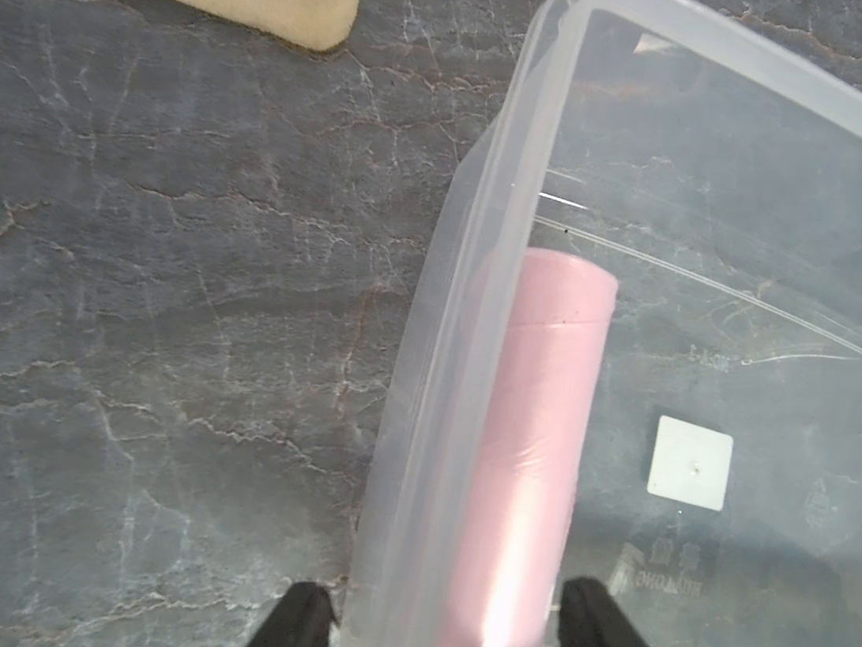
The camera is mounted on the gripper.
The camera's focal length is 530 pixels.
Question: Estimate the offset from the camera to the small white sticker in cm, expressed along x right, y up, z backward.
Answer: (11.0, -6.1, -22.7)

